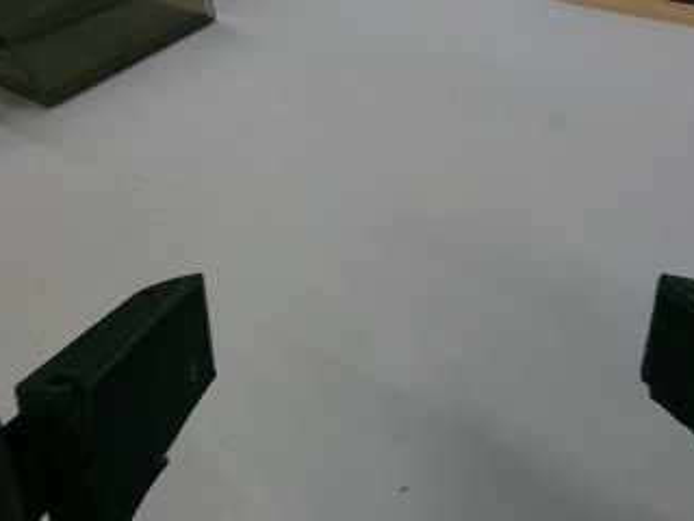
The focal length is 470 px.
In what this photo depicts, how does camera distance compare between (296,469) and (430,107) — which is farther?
(430,107)

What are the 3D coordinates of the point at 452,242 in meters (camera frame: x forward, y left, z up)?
(0.185, -0.042, 0.007)

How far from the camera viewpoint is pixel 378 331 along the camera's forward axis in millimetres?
162

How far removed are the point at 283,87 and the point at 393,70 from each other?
66mm

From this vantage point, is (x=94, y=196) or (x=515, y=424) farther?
(x=94, y=196)

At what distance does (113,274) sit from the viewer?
19.0cm

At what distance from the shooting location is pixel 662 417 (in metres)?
0.132

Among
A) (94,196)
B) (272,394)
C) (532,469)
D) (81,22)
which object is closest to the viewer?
(532,469)

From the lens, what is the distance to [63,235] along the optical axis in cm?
20.7

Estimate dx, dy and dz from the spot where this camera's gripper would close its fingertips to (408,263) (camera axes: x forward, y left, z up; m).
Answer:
(0.069, -0.006, 0.005)

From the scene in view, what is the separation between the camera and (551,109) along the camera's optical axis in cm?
24.0

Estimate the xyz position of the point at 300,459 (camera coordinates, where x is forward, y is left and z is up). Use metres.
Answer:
(0.136, 0.013, -0.057)

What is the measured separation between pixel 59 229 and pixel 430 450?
17.9 centimetres

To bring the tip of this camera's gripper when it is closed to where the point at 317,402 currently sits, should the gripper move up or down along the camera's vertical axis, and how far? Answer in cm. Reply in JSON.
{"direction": "down", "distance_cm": 3.8}

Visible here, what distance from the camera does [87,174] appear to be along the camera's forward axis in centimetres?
23.4

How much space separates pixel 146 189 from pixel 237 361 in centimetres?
10.7

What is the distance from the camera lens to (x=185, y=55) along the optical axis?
12.28 inches

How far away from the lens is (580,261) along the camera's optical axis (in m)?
0.173

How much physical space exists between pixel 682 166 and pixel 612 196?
43 mm

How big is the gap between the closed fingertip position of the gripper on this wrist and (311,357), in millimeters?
60

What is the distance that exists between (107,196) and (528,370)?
7.63 inches

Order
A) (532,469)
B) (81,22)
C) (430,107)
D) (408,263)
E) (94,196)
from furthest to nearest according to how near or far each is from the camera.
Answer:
(81,22) > (430,107) > (94,196) > (408,263) > (532,469)

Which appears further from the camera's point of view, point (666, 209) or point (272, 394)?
point (666, 209)

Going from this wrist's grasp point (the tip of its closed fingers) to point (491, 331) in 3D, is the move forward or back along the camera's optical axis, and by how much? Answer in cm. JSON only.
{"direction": "forward", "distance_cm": 4.6}

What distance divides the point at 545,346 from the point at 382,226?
0.258ft

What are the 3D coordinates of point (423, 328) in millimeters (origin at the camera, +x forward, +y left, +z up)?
(161, -27, -23)

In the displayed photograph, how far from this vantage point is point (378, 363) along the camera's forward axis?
0.154 metres
